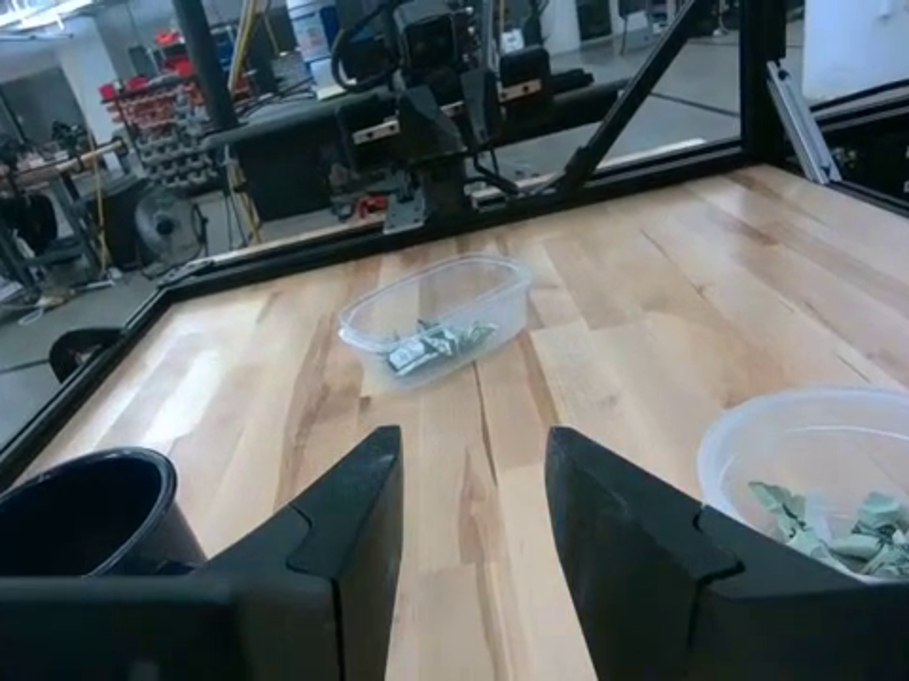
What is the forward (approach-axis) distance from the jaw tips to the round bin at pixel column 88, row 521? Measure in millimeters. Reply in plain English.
The approach depth from the fingertips to the round bin at pixel column 88, row 521 is about 137mm.

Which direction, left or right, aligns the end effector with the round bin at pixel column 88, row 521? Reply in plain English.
Measured against the claw, the round bin at pixel column 88, row 521 lies left.

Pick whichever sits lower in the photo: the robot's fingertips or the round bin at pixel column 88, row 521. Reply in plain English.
The round bin at pixel column 88, row 521 is lower in the photo.

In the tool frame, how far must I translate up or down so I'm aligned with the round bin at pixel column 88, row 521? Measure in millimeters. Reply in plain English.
The TCP, moving up or down in the end effector's frame to center on the round bin at pixel column 88, row 521, needs to go 114mm down.

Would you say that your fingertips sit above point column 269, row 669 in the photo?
Yes.

